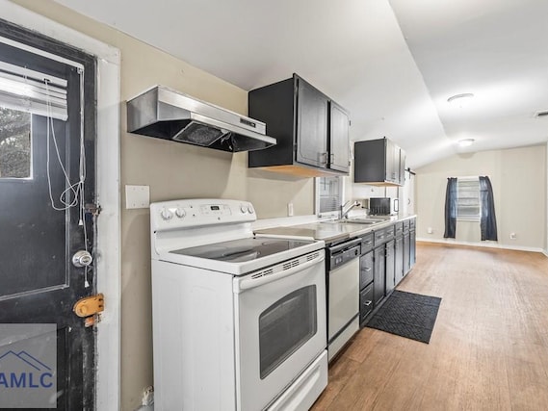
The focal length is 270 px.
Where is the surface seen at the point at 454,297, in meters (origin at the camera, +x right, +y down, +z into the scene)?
(2.23, 1.14, 3.34)

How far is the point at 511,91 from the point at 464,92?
54cm

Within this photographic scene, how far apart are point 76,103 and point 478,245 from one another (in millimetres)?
8265

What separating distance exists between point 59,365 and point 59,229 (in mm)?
592

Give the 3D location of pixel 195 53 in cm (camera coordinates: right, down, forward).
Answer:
(-47, -93, 167)

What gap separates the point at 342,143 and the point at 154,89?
1.92m

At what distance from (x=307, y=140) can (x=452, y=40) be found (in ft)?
4.67

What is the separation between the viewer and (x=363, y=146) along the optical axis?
4053 mm

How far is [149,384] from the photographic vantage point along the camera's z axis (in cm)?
151

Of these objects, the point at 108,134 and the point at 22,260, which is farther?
the point at 108,134

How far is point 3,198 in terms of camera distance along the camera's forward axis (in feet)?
3.45

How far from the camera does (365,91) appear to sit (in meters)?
2.82

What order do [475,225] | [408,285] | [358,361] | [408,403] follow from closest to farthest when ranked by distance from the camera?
[408,403] → [358,361] → [408,285] → [475,225]

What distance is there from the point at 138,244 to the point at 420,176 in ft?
25.7

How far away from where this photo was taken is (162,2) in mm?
1317

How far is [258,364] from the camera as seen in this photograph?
1205 millimetres

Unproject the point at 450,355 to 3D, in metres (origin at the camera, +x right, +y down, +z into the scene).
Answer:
(1.38, 1.17, 2.11)

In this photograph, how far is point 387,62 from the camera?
95.4 inches

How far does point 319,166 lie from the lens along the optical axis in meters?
2.31

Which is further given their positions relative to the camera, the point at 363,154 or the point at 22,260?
the point at 363,154

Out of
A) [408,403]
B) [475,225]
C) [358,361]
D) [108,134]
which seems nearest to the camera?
[108,134]

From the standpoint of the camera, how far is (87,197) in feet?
4.15

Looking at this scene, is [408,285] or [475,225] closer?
[408,285]
